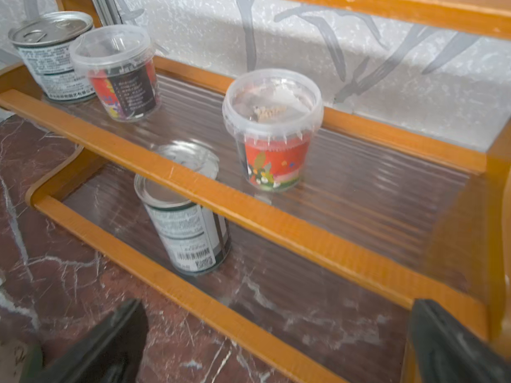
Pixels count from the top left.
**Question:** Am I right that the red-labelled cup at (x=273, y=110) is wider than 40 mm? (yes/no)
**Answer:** Yes

